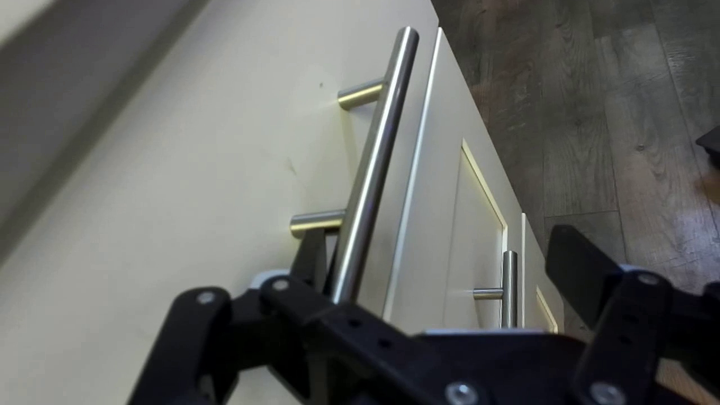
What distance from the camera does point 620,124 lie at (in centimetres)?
102.1

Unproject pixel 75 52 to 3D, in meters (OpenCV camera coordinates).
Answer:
(-0.070, -0.037, 0.101)

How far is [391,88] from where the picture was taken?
185mm

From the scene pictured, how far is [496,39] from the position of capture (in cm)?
147.2

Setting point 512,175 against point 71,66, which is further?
point 512,175

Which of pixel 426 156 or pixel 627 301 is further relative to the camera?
pixel 426 156

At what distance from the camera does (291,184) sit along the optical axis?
16.8 centimetres

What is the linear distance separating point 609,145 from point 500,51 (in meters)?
0.578

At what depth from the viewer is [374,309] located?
21.0 centimetres

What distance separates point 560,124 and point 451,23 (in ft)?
2.595

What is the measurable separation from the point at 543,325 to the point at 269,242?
553mm

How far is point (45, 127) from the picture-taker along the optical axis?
9.7 cm

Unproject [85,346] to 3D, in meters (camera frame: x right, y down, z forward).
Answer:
(-0.066, 0.034, 0.099)

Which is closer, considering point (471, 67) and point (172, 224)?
point (172, 224)

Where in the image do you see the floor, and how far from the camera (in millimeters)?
[584,140], 1047 millimeters

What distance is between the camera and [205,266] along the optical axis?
12.9 centimetres

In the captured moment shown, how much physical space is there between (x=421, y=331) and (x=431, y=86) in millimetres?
182

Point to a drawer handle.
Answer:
(373, 162)

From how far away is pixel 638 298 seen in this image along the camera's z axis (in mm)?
104
